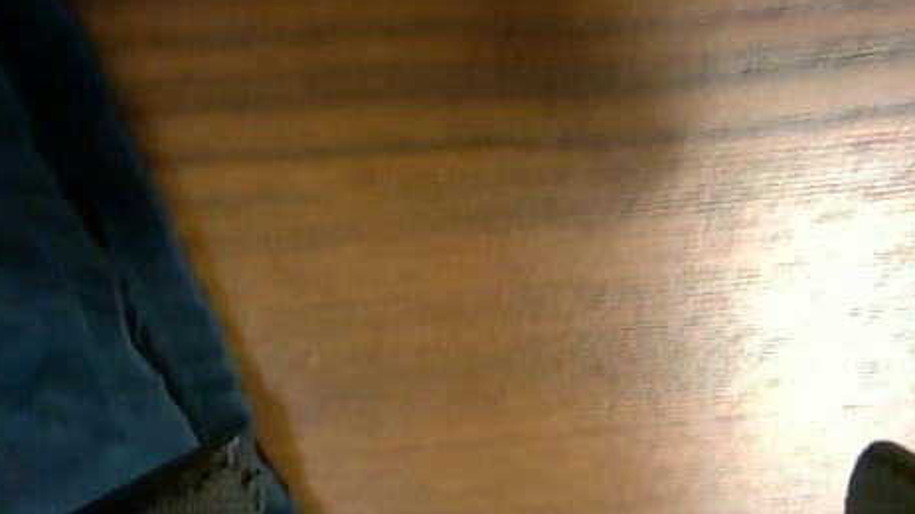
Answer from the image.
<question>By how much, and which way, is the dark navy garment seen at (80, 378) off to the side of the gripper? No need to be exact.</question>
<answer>left by 10cm</answer>
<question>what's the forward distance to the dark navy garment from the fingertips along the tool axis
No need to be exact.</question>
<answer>about 4cm</answer>
